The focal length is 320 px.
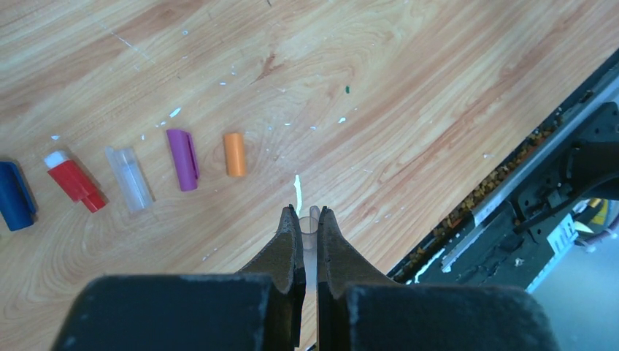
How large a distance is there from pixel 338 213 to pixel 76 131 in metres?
0.191

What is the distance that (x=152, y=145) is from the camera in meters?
0.210

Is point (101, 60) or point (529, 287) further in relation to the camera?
point (529, 287)

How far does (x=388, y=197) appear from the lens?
0.921ft

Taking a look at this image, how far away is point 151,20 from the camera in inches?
8.04

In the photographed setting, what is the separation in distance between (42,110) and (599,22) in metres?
0.551

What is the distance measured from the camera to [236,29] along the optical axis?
0.734 ft

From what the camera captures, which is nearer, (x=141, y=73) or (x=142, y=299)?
(x=142, y=299)

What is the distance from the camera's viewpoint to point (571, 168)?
0.349 m

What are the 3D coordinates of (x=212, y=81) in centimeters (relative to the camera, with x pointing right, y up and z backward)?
(-7.2, 6.8, -22.0)

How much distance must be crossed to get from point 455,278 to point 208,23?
0.314 metres

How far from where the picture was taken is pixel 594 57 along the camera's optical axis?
371mm

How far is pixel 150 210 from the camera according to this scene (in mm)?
212

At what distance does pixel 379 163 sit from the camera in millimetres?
275

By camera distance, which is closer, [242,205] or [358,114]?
[242,205]

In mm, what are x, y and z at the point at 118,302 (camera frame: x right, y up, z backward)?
(-21, -13, -33)

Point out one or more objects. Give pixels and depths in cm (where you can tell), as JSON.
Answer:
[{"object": "clear pen cap", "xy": [309, 228]}, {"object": "black rail", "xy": [540, 190], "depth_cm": 34.5}]

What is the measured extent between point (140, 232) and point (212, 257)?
51 mm
